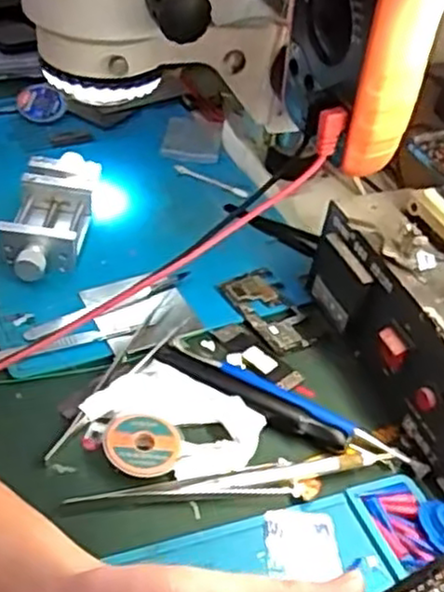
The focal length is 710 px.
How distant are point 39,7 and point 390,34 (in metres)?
0.223

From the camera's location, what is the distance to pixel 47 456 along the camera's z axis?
390mm

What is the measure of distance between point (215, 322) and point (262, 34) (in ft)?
0.648

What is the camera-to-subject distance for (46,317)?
47.2 centimetres

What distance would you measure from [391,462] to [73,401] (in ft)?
0.620

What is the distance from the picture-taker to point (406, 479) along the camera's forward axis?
0.411 m

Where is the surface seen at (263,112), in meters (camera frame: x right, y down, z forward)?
(0.029, -0.136, 0.536)

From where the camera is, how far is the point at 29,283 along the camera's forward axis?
489mm

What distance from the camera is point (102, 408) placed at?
41.6 cm

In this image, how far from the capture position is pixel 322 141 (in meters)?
0.383

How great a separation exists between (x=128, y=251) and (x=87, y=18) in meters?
0.177

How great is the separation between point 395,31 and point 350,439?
22.0 centimetres

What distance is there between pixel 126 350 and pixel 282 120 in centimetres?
21.7

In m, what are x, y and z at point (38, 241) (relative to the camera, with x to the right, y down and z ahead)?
(-0.130, -0.039, 0.490)

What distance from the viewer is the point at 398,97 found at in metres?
0.366

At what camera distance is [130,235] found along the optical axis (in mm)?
553

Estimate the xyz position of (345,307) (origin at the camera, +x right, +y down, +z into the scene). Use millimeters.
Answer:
(76, 8, 460)

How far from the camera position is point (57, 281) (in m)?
0.503
